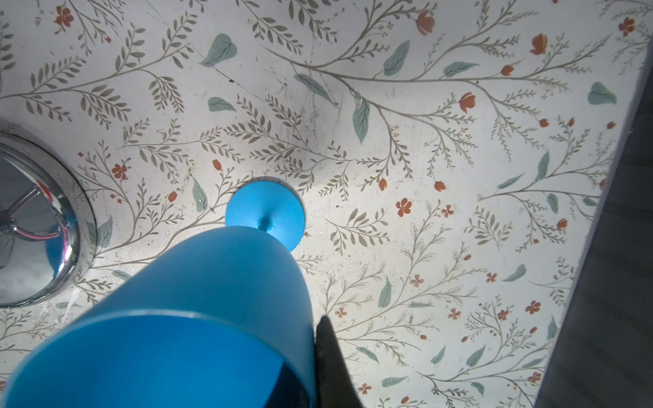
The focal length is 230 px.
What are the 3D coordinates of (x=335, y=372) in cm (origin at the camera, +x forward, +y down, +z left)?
(6.4, 4.5, -0.6)

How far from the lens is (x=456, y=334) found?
264 millimetres

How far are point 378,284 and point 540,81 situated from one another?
235mm

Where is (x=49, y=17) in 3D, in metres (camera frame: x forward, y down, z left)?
(0.176, -0.131, 0.206)

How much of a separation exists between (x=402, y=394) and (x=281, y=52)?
373 mm

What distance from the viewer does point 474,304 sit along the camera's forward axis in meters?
0.257

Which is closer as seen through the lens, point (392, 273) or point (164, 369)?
point (164, 369)

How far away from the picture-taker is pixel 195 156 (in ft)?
0.670

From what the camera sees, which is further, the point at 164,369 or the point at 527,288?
the point at 527,288

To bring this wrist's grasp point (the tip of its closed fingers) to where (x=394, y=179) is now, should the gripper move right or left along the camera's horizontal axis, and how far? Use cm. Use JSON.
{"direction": "right", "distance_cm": 7.4}

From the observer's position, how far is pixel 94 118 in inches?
7.58

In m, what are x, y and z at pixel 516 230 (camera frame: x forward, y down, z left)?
(0.240, 0.030, -0.211)

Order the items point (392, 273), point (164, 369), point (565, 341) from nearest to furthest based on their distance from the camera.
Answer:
1. point (164, 369)
2. point (392, 273)
3. point (565, 341)

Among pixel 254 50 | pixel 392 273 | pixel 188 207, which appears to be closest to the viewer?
pixel 254 50

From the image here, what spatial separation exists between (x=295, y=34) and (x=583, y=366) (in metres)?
0.514

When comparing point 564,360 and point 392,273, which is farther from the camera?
point 564,360

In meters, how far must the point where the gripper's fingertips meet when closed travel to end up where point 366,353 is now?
0.209

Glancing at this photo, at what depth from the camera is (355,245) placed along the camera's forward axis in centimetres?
23.3

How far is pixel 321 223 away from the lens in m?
0.225

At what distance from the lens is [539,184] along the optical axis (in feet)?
0.757

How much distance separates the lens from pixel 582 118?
219 mm

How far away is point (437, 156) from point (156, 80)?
0.256 m

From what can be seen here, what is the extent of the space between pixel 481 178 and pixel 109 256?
1.208 feet

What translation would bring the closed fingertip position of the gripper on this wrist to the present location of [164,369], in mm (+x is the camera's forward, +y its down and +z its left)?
(5, 19, 67)

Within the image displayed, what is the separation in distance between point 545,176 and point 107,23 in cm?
41.1

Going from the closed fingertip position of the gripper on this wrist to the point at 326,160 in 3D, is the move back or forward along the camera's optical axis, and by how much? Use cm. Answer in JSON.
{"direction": "forward", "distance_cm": 11.8}

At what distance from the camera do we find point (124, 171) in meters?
0.203
